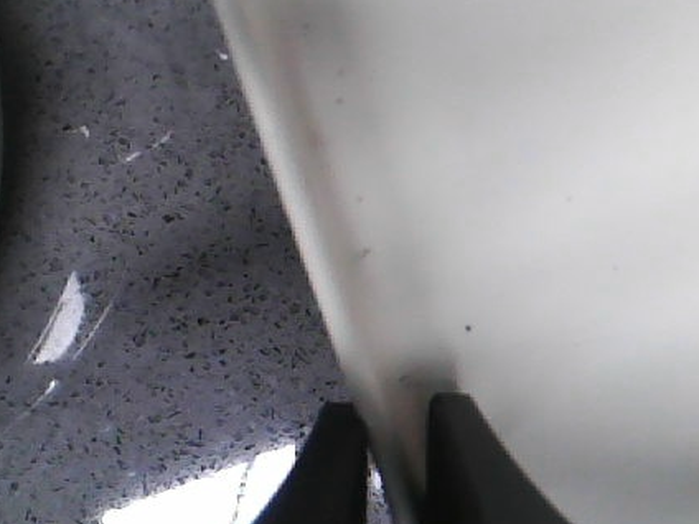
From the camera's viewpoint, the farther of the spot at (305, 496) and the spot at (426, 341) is the spot at (426, 341).
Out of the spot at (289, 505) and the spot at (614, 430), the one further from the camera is the spot at (614, 430).
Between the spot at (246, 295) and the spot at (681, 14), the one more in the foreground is the spot at (681, 14).
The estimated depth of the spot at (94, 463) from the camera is 25.8 centimetres.
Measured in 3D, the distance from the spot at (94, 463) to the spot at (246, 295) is 6.8 centimetres.
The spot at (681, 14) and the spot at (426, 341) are 6.3 centimetres apart.
